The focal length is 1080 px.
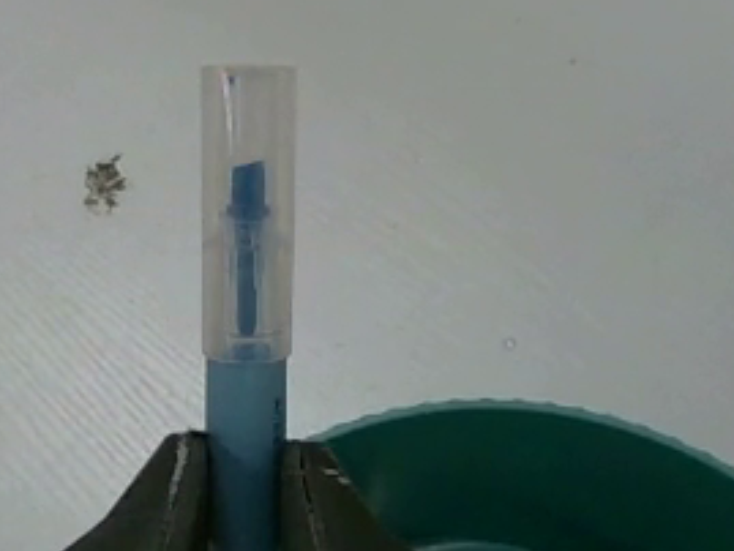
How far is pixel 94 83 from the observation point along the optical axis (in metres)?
0.37

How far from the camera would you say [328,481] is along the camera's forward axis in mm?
121

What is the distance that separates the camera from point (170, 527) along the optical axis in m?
0.10

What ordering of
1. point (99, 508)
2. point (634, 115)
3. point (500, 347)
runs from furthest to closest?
1. point (634, 115)
2. point (500, 347)
3. point (99, 508)

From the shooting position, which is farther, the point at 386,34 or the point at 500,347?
the point at 386,34

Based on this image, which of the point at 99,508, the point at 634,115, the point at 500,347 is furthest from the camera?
the point at 634,115

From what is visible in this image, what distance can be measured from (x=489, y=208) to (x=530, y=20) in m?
0.09

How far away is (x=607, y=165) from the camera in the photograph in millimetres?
360

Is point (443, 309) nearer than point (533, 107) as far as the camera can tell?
Yes

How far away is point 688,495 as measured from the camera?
0.21m

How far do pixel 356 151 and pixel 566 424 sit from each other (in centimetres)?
17.1

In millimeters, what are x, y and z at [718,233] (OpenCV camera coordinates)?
(108, -13, 347)

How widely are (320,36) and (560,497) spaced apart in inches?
8.65

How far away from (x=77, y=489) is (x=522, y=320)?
0.455ft

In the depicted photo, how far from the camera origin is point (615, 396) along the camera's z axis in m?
0.31

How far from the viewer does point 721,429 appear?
0.31 meters

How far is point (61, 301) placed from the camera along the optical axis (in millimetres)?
323

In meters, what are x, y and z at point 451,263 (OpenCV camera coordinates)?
(0.025, -0.004, 0.337)

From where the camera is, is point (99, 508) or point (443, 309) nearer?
point (99, 508)

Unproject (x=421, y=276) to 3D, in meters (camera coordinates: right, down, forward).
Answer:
(0.016, 0.001, 0.334)

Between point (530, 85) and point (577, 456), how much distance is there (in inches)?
7.61

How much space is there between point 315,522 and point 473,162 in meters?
0.26

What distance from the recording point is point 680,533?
0.704 feet
